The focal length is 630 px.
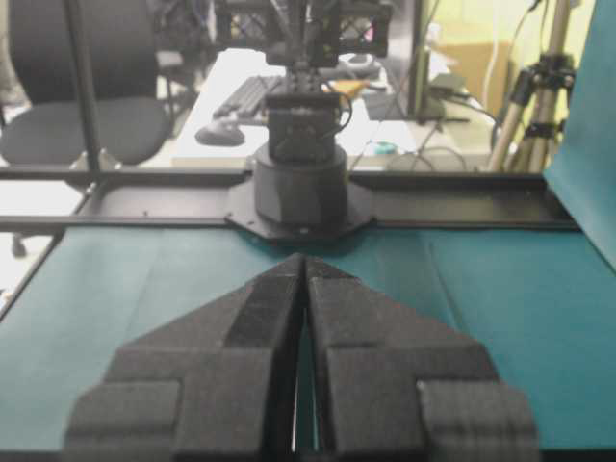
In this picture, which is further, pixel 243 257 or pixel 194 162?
pixel 194 162

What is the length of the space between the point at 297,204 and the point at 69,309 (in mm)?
283

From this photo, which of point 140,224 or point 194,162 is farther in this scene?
point 194,162

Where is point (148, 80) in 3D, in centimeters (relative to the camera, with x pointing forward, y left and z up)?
(182.2, 45.3, 46.6)

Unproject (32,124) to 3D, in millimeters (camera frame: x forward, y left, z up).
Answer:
(1714, 745, 317)

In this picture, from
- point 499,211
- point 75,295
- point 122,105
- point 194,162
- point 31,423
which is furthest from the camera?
point 122,105

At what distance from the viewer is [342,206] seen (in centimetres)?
78.7

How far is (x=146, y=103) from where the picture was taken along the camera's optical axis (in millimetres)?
1818

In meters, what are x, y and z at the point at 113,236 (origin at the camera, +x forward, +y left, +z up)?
(0.773, 0.236, 0.005)

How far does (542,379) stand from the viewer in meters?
0.560

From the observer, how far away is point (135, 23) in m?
1.739

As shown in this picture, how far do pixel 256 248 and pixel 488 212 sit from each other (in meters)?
0.326

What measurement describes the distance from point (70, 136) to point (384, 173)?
1049 mm

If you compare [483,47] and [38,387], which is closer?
[38,387]

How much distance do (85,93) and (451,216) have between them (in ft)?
1.756

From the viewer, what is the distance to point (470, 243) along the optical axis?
76.9 cm

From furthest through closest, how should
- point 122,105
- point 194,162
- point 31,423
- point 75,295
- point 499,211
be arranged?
point 122,105, point 194,162, point 499,211, point 75,295, point 31,423

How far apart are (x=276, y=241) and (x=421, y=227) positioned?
0.189 m

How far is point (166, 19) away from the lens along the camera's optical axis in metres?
2.538

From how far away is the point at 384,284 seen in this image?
68.8cm

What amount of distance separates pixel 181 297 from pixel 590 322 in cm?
42.1

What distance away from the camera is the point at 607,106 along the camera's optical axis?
0.715 m

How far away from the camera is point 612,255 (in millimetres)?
719
